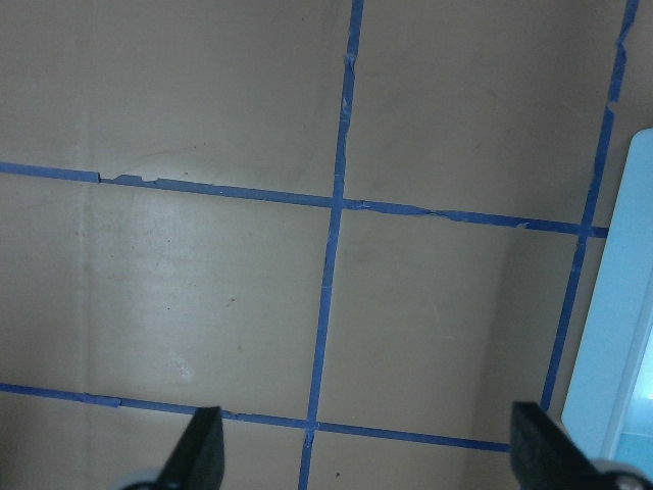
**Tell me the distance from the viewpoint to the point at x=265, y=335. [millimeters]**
488mm, roughly.

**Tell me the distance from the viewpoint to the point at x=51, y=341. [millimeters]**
501mm, roughly.

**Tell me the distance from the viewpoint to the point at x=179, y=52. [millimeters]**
434mm, roughly.

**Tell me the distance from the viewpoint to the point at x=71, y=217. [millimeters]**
472mm, roughly.

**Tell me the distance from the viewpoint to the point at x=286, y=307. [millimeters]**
481mm, roughly.

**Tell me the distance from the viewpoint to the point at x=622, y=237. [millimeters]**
429mm, roughly.

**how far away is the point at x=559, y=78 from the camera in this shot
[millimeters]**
About 424mm from the camera.

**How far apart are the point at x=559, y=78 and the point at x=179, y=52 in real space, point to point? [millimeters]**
I get 345mm.

